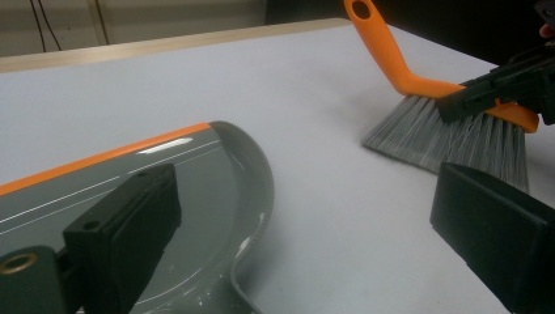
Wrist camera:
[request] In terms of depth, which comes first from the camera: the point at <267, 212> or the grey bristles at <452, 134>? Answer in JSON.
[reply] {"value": "point at <267, 212>"}
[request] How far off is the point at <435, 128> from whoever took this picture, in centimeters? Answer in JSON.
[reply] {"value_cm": 25.5}
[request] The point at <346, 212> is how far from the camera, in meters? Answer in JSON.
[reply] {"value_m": 0.207}
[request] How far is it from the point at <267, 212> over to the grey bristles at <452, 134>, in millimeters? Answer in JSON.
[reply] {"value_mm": 181}
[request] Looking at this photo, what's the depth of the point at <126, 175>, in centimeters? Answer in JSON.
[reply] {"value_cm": 20.1}
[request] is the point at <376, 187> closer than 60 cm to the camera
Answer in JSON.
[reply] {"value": true}
